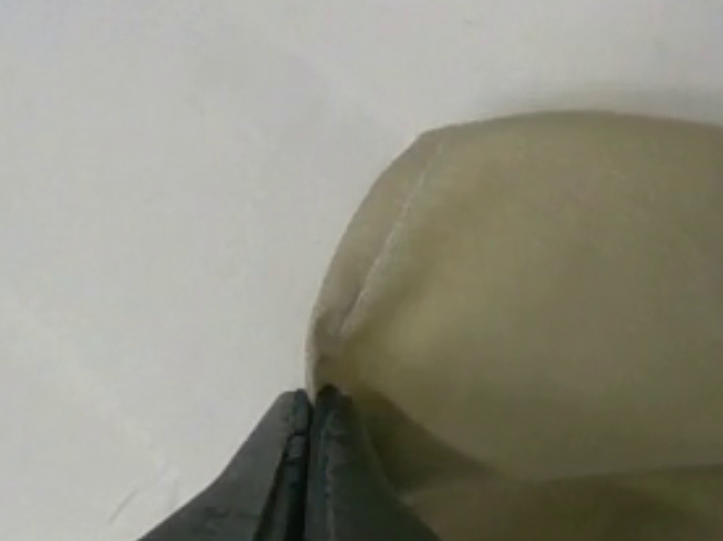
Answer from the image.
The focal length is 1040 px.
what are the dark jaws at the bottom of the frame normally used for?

grasping and holding objects

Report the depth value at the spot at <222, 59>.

The spot at <222, 59> sits about 7.2 inches away.

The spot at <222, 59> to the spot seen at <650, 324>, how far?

3.4 inches or so.

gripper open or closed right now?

The gripper is closed.

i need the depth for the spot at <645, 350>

Roughly 5.9 inches from the viewpoint.

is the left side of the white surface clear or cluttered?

clear

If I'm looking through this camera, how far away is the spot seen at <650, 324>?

Its depth is about 5.9 inches.

